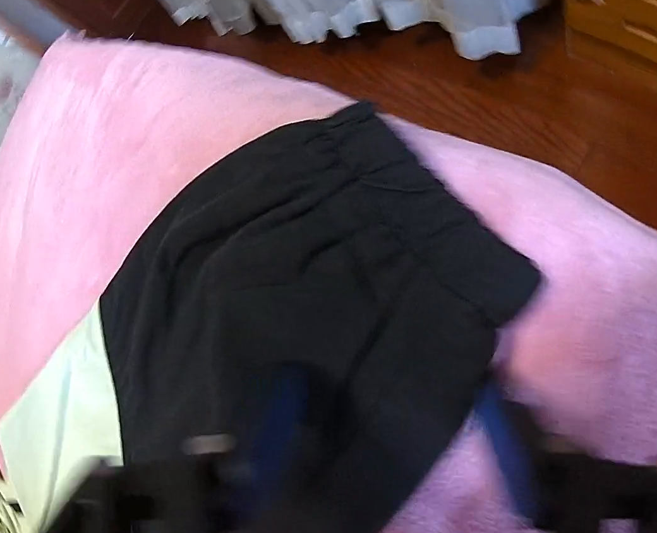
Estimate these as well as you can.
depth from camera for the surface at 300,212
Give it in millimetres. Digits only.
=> 134
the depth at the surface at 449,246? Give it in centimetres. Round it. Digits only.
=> 11
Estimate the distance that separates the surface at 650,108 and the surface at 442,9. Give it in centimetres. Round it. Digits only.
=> 45
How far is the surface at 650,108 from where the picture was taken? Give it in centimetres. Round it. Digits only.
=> 50
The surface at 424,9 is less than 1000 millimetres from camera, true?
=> Yes.
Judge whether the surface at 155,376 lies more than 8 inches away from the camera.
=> No.
